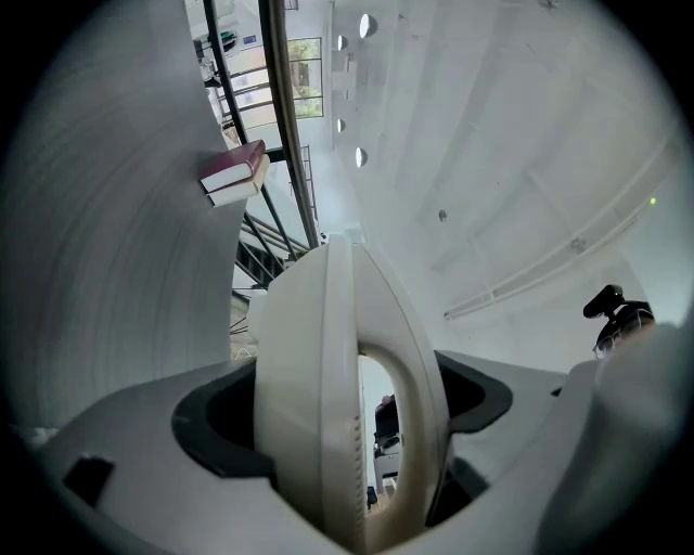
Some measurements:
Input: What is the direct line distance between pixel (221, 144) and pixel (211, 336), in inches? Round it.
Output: About 25 inches.
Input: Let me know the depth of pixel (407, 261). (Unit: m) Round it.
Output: It's about 4.04 meters away.
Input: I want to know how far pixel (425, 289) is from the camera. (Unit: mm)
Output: Estimated at 3737 millimeters.
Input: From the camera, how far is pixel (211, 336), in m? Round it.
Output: Its depth is about 0.34 meters.
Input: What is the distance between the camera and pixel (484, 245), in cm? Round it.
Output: Roughly 238 centimeters.
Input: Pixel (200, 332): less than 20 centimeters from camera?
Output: no
